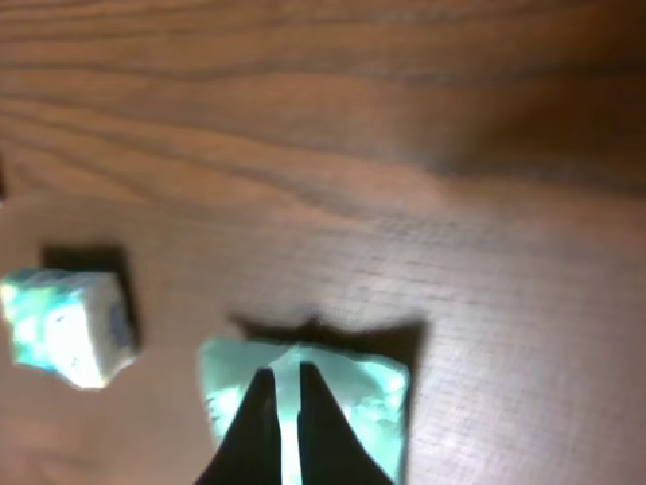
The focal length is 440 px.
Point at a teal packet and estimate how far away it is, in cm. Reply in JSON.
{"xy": [61, 305], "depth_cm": 20.0}
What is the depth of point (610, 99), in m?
0.107
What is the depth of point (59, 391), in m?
0.284
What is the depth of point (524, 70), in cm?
11.4
